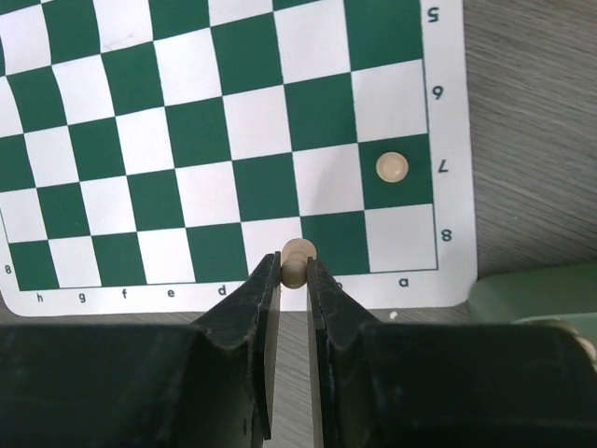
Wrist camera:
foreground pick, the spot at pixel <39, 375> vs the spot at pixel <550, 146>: the spot at pixel <39, 375>
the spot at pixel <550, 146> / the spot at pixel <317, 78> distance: 12.1 cm
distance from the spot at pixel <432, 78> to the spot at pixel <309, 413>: 21.2 cm
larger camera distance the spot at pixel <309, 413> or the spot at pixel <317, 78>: the spot at pixel <309, 413>
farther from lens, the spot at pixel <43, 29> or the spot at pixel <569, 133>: the spot at pixel <43, 29>
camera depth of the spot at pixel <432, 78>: 18.3 cm
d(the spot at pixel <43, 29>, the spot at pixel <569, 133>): 30.4 cm
